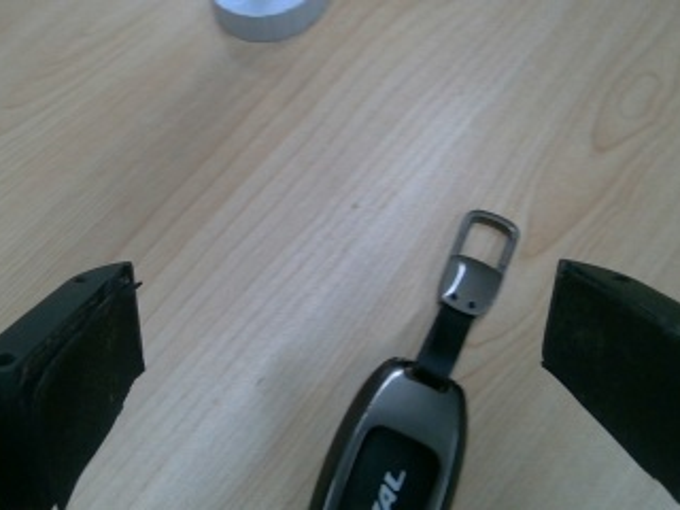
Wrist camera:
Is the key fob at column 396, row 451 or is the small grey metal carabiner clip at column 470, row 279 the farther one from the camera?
The small grey metal carabiner clip
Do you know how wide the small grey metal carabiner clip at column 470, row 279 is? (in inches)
About 0.8 in
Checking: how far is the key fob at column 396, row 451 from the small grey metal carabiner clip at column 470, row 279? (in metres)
About 0.067 m
